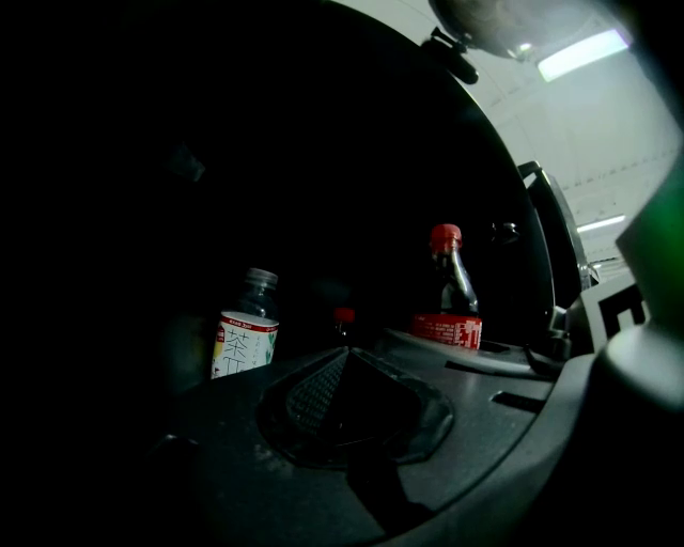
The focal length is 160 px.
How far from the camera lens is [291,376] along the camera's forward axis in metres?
0.064

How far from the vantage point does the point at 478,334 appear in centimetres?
9.0

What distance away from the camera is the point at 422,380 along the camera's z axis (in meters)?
0.063

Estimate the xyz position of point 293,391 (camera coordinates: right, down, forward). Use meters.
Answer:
(-0.022, 0.051, 0.058)

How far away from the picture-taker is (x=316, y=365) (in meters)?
0.081

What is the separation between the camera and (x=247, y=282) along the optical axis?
152mm

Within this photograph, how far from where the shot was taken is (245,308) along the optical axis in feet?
0.461

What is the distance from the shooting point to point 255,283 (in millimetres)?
154

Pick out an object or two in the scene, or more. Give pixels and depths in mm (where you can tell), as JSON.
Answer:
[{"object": "small red cap", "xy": [343, 315]}, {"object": "tea bottle", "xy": [245, 333], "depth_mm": 128}]

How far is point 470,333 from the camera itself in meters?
0.090
